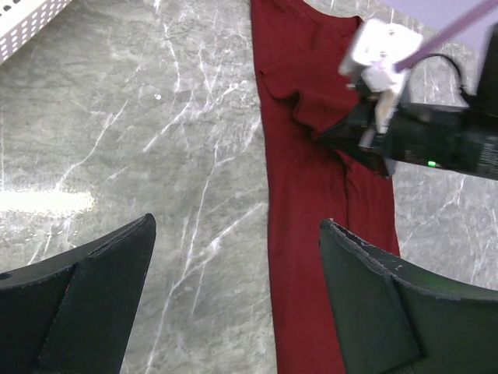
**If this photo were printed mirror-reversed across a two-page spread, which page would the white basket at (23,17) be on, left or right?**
Right.

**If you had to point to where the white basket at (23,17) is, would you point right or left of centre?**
Left.

